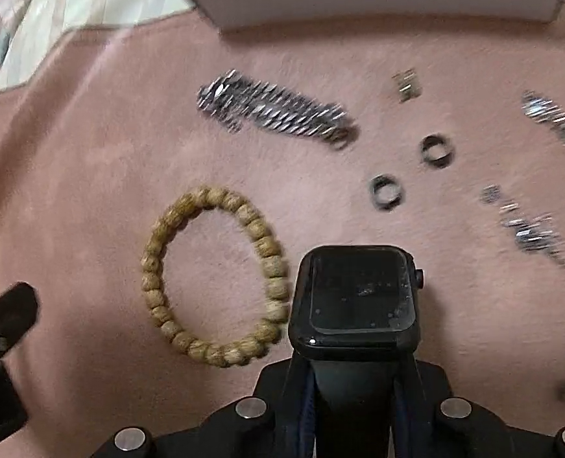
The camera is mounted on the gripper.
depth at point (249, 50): 19.2 cm
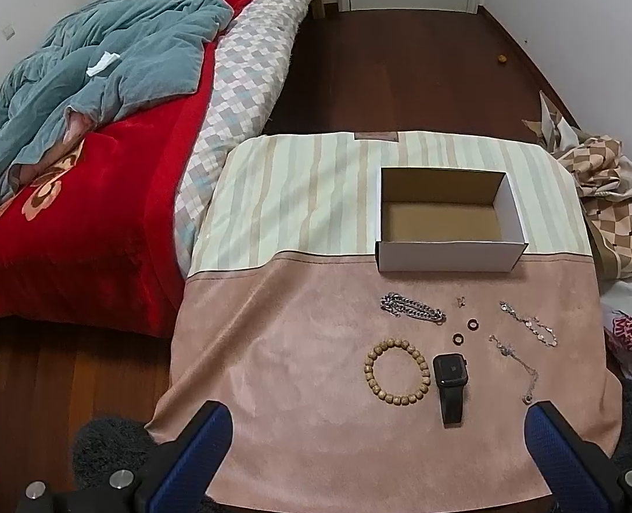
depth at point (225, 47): 80.8 cm
